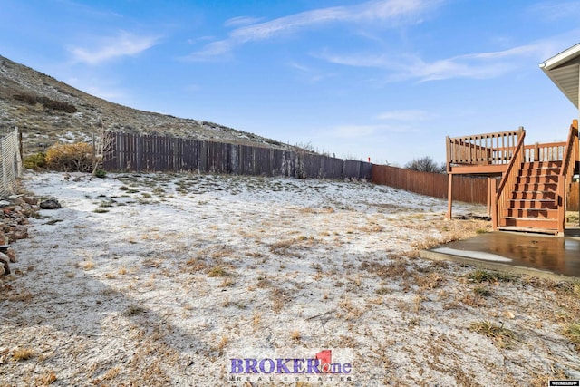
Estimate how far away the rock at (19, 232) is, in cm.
414.8
